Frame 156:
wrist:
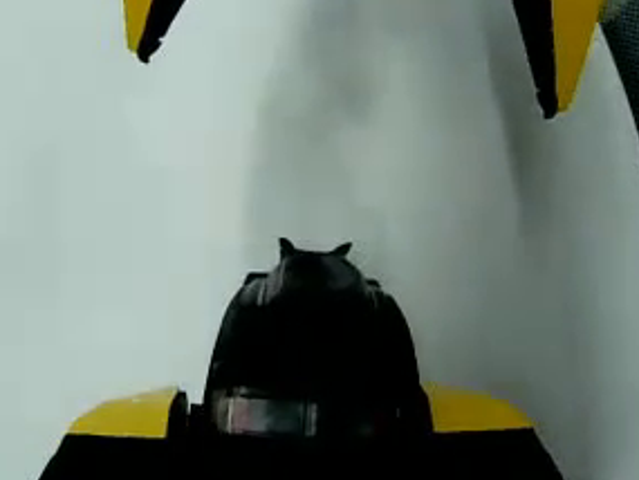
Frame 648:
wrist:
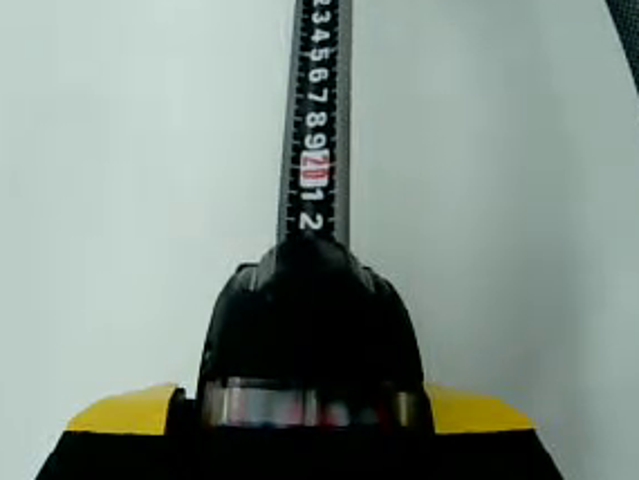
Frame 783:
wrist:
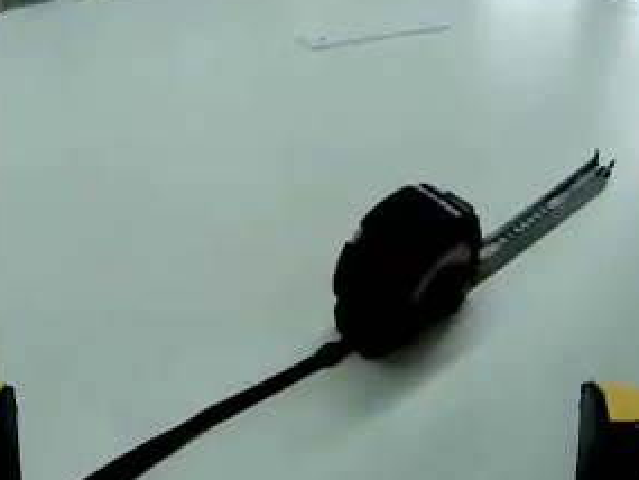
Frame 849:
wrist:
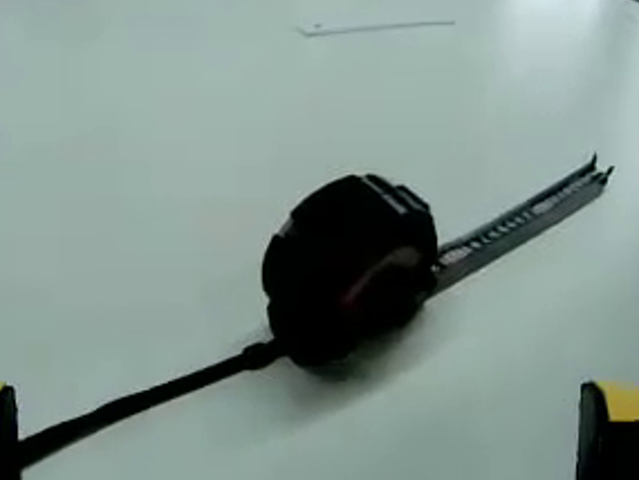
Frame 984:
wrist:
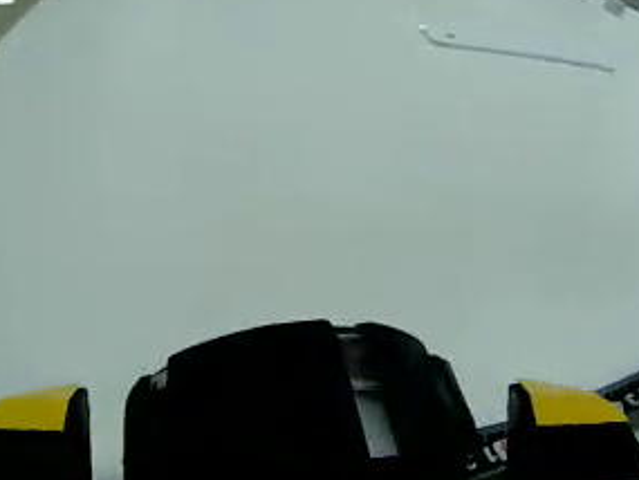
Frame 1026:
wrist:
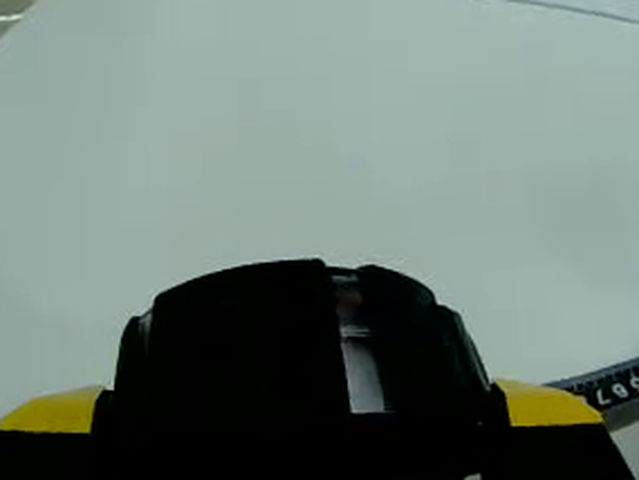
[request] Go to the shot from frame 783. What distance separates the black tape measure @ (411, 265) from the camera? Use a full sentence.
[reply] The distance between the lens and the black tape measure @ (411, 265) is 22.3 cm.
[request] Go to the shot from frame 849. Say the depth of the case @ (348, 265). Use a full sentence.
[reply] Along the camera's viewing axis, the case @ (348, 265) is 19.5 cm out.
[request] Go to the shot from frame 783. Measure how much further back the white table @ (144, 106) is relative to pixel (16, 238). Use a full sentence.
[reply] Seen from the camera, the white table @ (144, 106) lies further off than pixel (16, 238) by about 16.7 cm.
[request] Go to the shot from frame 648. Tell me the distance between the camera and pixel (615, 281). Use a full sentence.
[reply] Seen from the camera, pixel (615, 281) lies at a depth of 17.8 cm.
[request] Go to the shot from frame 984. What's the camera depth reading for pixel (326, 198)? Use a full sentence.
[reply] Pixel (326, 198) sits 26.3 cm from the camera.
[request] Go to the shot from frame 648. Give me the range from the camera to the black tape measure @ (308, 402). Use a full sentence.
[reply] The black tape measure @ (308, 402) lies at roughly 8.1 cm from the camera.
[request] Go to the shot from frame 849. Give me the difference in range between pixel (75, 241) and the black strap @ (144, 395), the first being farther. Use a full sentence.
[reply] Pixel (75, 241) is farther from the camera than the black strap @ (144, 395) by 7.1 cm.
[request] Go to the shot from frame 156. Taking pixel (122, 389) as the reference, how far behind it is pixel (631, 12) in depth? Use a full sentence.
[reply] The depth of pixel (631, 12) minus the depth of pixel (122, 389) comes out to 7.3 cm.
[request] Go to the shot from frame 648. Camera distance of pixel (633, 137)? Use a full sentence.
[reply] The photo places pixel (633, 137) at a depth of 19.7 cm.
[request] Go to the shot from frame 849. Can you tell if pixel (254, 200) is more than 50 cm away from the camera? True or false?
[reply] false
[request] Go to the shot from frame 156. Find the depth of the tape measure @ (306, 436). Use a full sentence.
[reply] From the lens, the tape measure @ (306, 436) is about 7.9 cm away.
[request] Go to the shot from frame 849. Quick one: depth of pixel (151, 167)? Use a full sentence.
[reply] The z-distance from the camera to pixel (151, 167) is 35.1 cm.
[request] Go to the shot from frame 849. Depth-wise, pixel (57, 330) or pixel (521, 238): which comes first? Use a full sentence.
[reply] Between pixel (57, 330) and pixel (521, 238), the lens is nearest to pixel (57, 330).
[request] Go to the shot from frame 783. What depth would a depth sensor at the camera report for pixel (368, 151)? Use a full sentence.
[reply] In camera coordinates, pixel (368, 151) has a depth of 43.1 cm.
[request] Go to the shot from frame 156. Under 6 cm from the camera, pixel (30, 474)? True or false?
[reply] false
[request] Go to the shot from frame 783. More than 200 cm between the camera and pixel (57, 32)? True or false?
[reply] false
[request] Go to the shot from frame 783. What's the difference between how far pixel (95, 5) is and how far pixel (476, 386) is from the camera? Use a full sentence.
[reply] The extra depth of pixel (95, 5) over pixel (476, 386) is 56.0 cm.
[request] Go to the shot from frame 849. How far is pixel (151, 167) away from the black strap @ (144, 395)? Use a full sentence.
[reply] The distance from pixel (151, 167) to the black strap @ (144, 395) is 19.6 cm.
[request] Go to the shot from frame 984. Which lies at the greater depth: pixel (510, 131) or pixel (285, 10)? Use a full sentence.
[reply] Of pixel (510, 131) and pixel (285, 10), the more remote from the camera is pixel (285, 10).
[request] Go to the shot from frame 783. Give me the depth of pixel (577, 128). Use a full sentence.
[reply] The estimated depth of pixel (577, 128) from the camera is 49.2 cm.
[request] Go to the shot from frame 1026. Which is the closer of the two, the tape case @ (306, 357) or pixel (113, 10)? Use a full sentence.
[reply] The tape case @ (306, 357) and pixel (113, 10) differ in depth, and the closer of them is the tape case @ (306, 357).
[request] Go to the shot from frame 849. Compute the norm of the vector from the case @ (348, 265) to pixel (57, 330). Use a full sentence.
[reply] The vector from the case @ (348, 265) to pixel (57, 330) has a length of 16.5 cm.
